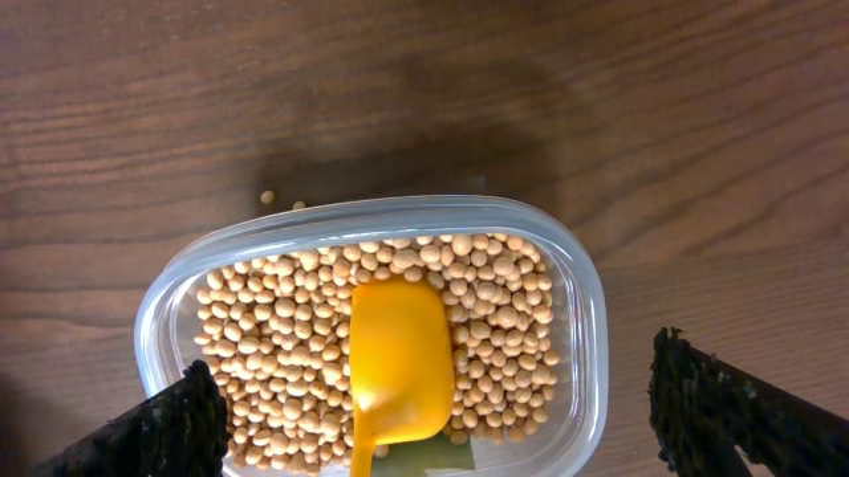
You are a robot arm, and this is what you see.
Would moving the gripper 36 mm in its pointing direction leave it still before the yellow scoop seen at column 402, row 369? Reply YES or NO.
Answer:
YES
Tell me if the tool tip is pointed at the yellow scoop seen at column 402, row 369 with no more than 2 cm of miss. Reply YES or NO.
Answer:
NO
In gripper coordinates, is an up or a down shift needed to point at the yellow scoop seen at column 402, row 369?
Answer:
down
